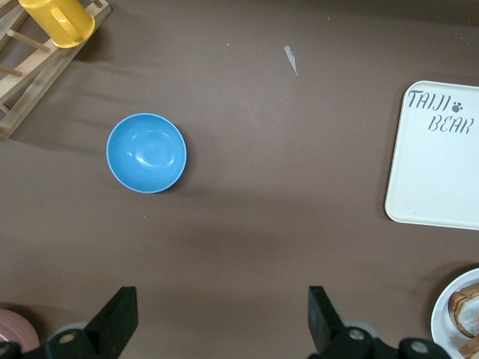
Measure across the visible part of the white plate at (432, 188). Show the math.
True size ≈ 26.6 cm
Edges: (431, 224), (444, 83)
Apparent size = √((444 - 431)² + (224 - 83)²) = 142 px
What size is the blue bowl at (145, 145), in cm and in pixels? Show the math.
True size ≈ 13.7 cm
Edges: (146, 113), (146, 192)
Apparent size = 192 - 113 = 79 px
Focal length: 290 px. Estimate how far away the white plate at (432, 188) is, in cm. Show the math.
Distance = focal length · true size / apparent size = 290 · 26.6 / 142 = 54.3 cm
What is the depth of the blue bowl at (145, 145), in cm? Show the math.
Distance = focal length · true size / apparent size = 290 · 13.7 / 79 = 50.3 cm
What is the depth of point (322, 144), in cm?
54.2
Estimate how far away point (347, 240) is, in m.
0.57
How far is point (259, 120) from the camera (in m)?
0.54
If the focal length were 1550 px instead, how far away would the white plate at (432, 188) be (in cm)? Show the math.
Distance = focal length · true size / apparent size = 1550 · 26.6 / 142 = 290.4 cm
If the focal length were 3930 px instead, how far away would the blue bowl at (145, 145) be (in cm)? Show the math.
Distance = focal length · true size / apparent size = 3930 · 13.7 / 79 = 681.5 cm
